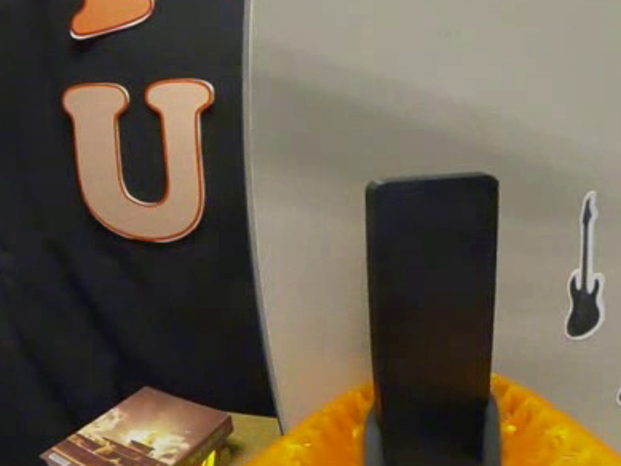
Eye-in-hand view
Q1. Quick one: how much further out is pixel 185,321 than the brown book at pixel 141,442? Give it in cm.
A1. About 23.7 centimetres further away.

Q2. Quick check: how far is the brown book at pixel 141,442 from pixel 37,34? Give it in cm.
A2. roughly 77.6 centimetres

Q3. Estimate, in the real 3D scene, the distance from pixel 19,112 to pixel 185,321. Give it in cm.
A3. I'd say 51.9 centimetres.

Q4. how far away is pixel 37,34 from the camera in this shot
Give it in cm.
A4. 80.1 centimetres or so.

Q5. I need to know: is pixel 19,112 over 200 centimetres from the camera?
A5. nope

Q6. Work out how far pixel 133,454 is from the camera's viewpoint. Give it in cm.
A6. That's 58.4 centimetres.

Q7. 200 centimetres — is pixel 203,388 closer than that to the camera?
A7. yep

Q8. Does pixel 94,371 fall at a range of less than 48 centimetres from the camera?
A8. nope

